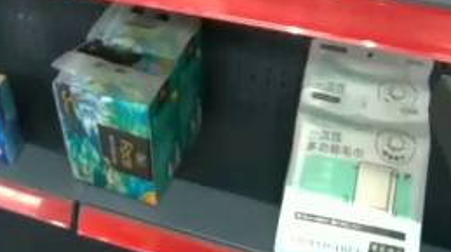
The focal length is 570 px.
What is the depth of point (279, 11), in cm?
47.0
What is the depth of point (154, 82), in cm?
67.0
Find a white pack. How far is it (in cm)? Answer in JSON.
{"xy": [354, 195], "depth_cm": 70.1}
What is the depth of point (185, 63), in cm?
73.4
